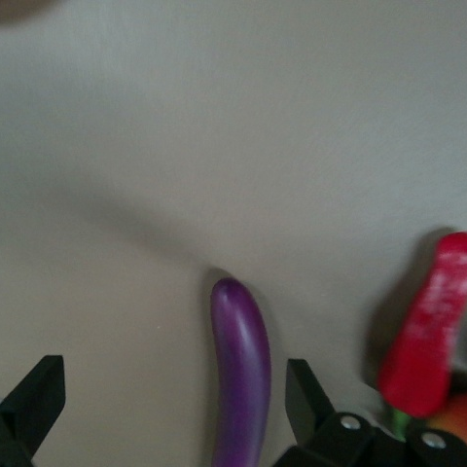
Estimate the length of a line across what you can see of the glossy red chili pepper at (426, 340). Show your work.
Physical size ≈ 13.6 cm
Edges: (403, 412), (463, 233)
Apparent size = sqrt((463 - 403)^2 + (412 - 233)^2) = 189 px
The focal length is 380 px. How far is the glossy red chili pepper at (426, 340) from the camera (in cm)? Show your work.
Depth = focal length * physical size / apparent size = 380 * 13.6 / 189 = 27.3 cm
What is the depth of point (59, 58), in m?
0.270
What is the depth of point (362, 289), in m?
0.284
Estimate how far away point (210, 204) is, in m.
0.283
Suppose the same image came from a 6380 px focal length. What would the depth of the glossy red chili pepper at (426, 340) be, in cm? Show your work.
Depth = focal length * physical size / apparent size = 6380 * 13.6 / 189 = 459.1 cm
